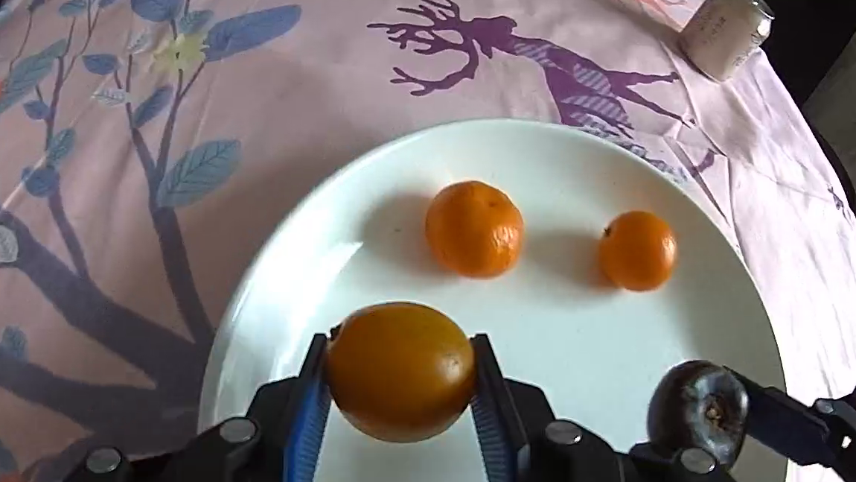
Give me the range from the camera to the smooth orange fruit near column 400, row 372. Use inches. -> 3.8 inches
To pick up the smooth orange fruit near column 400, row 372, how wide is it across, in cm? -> 3.5 centimeters
